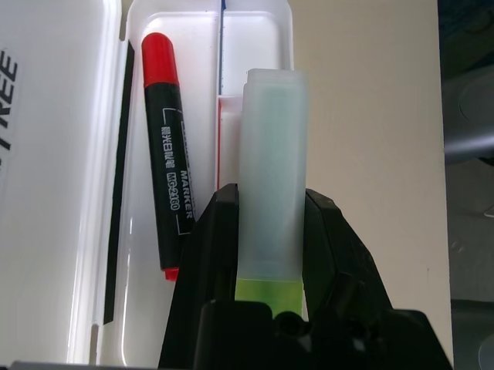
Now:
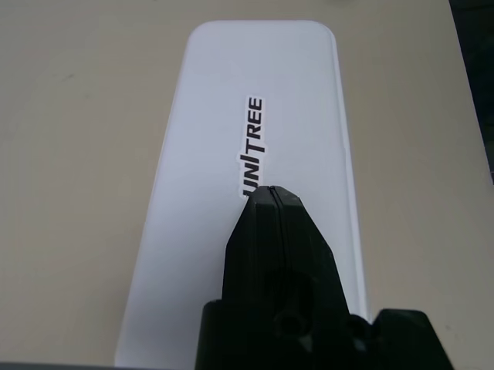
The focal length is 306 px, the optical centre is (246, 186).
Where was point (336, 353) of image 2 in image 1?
on the gripper
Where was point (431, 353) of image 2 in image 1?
on the gripper
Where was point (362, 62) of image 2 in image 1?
[323, 29]
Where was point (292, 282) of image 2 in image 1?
on the gripper
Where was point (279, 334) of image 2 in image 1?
on the gripper
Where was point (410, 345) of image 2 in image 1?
on the gripper
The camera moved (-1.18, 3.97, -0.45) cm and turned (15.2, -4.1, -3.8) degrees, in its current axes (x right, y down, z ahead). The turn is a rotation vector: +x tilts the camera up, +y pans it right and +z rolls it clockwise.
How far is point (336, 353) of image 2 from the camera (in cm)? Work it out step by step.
Match in image 1: it moves with the camera, so can't triangulate
Estimated depth ≈ 5.5 cm
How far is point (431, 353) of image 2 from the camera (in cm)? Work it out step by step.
Match in image 1: it moves with the camera, so can't triangulate
Estimated depth ≈ 5.6 cm
